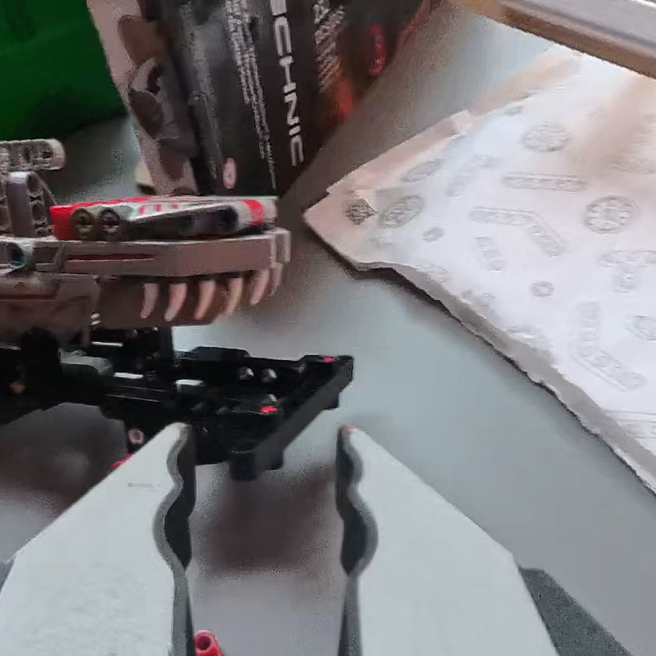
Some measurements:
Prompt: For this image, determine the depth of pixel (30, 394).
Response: About 196 mm

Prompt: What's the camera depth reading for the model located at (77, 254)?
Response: About 174 mm

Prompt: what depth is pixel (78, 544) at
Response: About 90 mm

